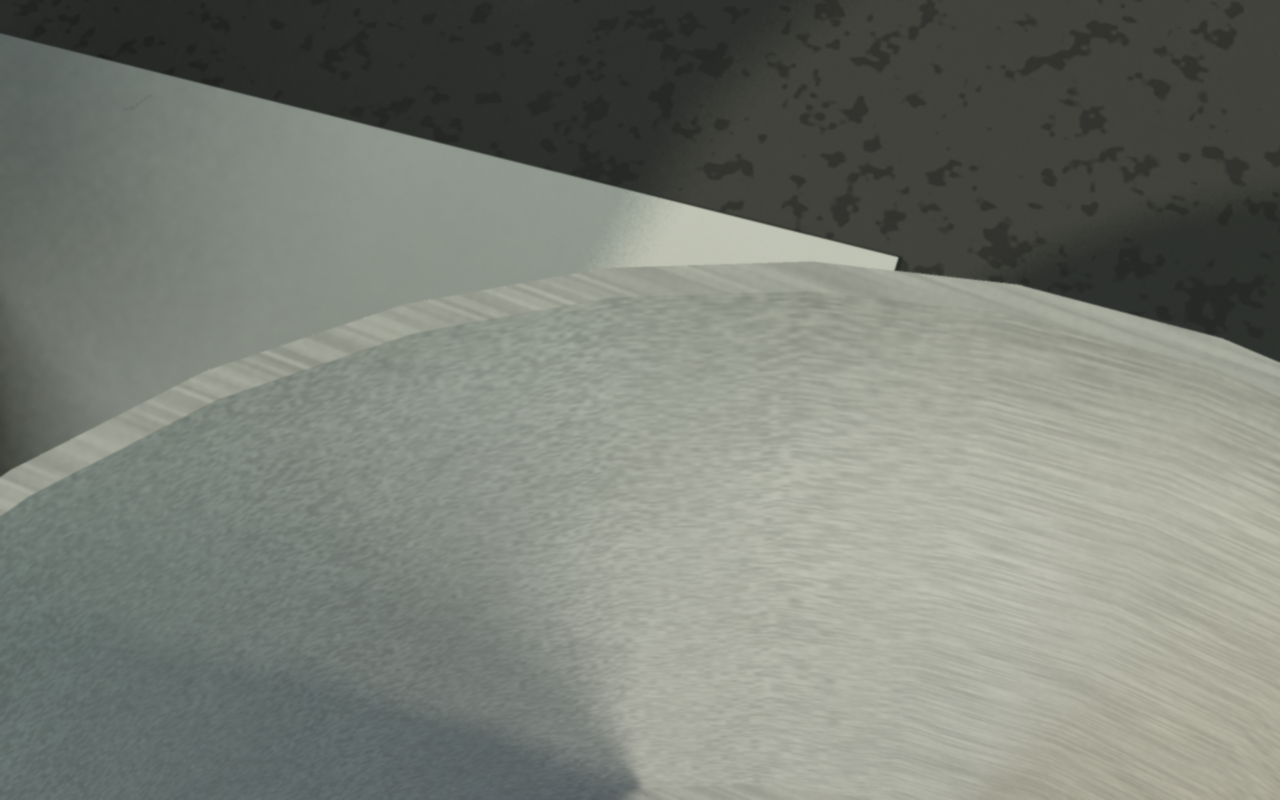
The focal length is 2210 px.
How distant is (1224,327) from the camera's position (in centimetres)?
32.1

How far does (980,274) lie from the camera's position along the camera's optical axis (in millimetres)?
326

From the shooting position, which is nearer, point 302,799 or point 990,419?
point 990,419

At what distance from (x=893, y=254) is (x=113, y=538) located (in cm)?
16.5

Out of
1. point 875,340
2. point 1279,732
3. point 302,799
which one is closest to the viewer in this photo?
point 875,340

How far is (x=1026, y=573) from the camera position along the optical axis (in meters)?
0.22

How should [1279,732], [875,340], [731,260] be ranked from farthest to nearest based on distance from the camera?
[731,260]
[1279,732]
[875,340]

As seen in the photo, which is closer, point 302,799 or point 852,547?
point 852,547

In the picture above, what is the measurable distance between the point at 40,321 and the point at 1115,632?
0.17 meters

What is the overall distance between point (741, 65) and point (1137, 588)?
0.15 metres

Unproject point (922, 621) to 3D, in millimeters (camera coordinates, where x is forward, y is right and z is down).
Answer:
(236, 30, 24)

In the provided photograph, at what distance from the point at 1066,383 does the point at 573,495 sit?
0.05 meters

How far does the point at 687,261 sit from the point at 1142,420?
0.14m

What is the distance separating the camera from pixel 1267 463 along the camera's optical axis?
0.621 ft

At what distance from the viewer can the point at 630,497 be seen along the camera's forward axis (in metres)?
0.22

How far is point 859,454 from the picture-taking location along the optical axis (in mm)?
208

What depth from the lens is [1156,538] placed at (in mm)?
207

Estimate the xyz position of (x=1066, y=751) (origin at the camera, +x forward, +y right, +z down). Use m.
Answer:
(0.251, 0.048, 0.040)

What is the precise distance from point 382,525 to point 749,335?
0.136ft

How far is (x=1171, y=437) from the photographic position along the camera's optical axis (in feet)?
0.63

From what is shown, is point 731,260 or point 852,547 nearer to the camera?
point 852,547

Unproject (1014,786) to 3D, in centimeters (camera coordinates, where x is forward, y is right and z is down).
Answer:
(26.4, 4.5, 4.6)

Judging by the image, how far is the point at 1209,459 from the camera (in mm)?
193
